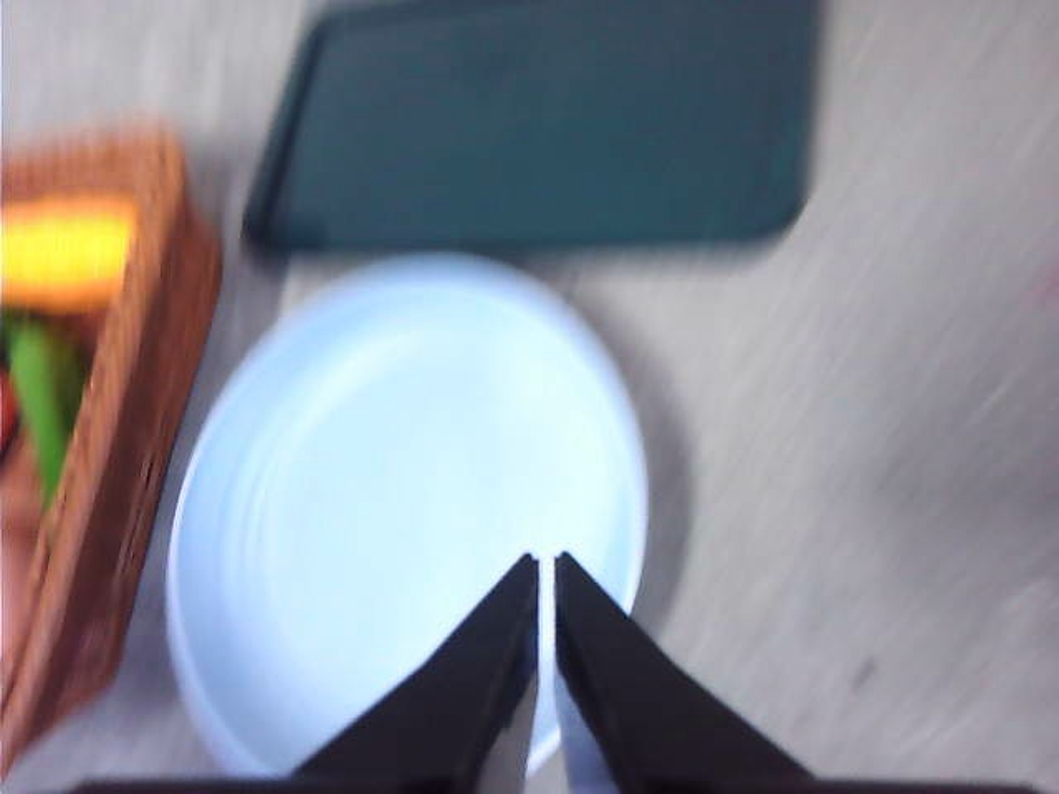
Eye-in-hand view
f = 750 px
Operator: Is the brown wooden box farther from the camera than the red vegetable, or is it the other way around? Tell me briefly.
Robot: The red vegetable is more distant.
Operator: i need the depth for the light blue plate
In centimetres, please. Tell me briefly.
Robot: Roughly 29.8 centimetres from the viewpoint.
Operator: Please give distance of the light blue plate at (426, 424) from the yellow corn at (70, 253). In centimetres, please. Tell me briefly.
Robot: I'd say 20.1 centimetres.
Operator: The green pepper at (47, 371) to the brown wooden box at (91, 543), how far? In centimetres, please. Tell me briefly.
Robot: roughly 10.1 centimetres
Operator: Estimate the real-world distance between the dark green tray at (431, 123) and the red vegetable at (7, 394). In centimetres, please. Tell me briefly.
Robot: Looks like 25.7 centimetres.
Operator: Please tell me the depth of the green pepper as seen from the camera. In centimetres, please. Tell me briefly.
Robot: Somewhere near 34.6 centimetres.
